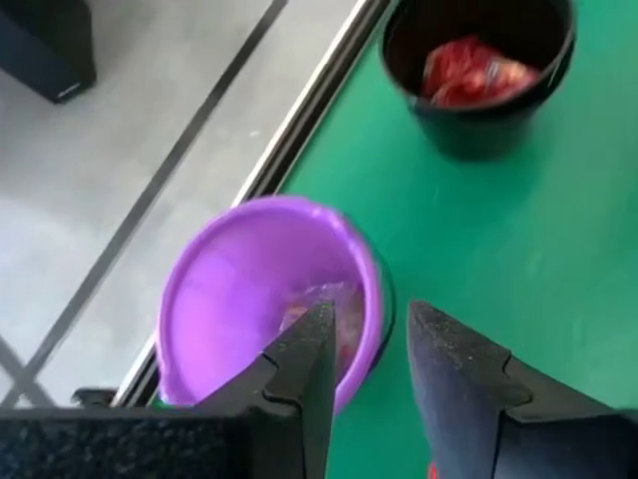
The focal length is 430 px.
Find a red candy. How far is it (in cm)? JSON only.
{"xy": [469, 73], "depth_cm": 39.3}
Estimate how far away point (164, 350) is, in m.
0.305
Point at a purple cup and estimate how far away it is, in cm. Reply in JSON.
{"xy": [281, 246], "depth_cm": 36.6}
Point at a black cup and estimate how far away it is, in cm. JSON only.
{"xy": [525, 27], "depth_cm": 37.4}
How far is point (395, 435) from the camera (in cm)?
36.3
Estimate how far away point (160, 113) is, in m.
1.847
